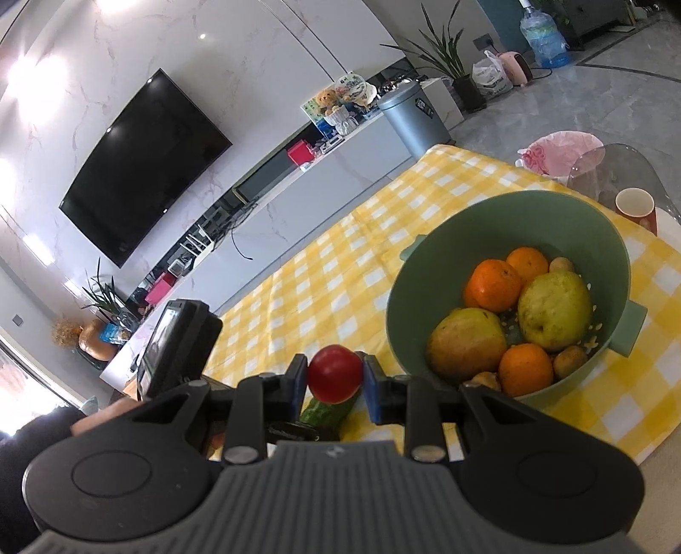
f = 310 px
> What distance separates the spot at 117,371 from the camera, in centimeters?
217.0 cm.
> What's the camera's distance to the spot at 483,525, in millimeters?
36 mm.
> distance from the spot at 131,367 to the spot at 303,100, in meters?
2.283 m.
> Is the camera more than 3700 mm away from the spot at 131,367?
No.
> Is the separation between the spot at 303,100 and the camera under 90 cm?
No.
